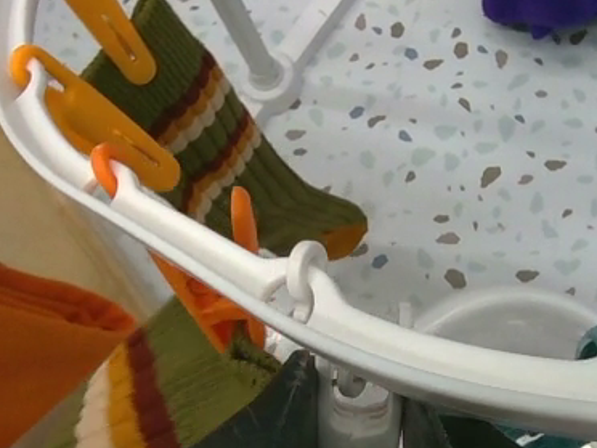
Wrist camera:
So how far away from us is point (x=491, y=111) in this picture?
60 cm
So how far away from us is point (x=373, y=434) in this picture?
12 cm
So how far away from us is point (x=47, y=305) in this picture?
39 cm
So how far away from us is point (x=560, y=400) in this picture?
9 cm
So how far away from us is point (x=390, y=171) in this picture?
61 cm
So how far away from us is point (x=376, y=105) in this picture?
64 cm
